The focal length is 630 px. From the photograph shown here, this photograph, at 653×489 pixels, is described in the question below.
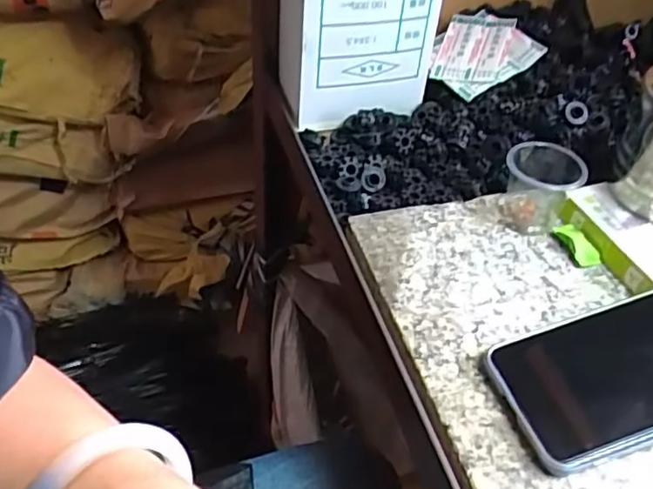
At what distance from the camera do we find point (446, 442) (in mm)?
316

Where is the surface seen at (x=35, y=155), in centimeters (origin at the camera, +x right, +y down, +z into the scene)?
(-49.0, -15.0, 106.1)

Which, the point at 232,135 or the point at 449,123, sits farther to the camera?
the point at 232,135

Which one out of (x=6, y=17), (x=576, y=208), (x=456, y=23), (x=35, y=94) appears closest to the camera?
(x=576, y=208)

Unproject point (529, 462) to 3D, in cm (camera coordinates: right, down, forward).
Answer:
(9.8, 10.6, 30.5)

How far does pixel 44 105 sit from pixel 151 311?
46.6cm

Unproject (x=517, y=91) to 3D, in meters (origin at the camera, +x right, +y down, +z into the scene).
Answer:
(0.161, -0.129, 0.532)

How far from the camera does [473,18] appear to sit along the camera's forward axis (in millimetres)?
583

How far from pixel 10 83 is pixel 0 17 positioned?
0.104 meters

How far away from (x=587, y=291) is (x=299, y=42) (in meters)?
0.282

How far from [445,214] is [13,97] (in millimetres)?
801

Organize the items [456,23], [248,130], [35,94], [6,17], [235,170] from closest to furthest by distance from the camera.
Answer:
[456,23] < [6,17] < [35,94] < [248,130] < [235,170]

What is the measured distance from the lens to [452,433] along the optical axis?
12.42 inches

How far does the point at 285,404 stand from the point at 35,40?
0.627 m

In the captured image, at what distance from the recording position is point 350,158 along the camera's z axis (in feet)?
1.568

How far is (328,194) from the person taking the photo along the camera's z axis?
0.461 metres

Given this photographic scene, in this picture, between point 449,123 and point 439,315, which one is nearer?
point 439,315

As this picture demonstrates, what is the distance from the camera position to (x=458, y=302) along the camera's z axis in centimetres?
37.9

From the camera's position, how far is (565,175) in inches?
15.66

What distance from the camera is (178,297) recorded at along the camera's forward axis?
131.1cm

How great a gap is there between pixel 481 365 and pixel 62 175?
94.8 centimetres

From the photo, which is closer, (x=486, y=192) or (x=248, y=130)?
(x=486, y=192)

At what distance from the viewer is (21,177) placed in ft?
3.670
